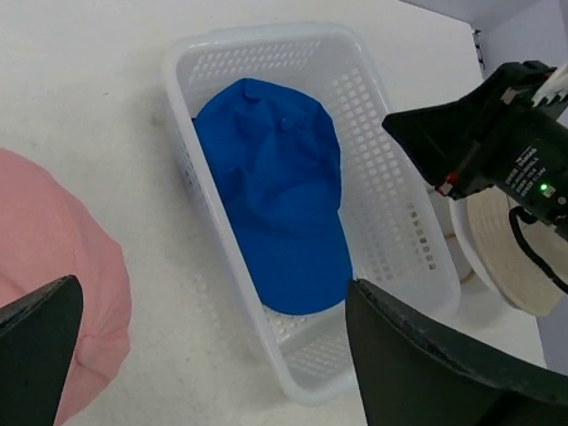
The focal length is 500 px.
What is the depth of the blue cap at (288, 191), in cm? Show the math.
Actual size: about 26.0 cm
Edge pixels: (246, 79), (331, 306)
Size in the image = sqrt((331 - 246)^2 + (306 - 79)^2) = 242 px
Distance = focal length * actual size / size in the image = 500 * 26.0 / 242 = 53.7 cm
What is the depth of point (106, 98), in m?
0.504
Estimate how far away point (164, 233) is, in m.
0.504
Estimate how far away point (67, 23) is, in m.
0.501
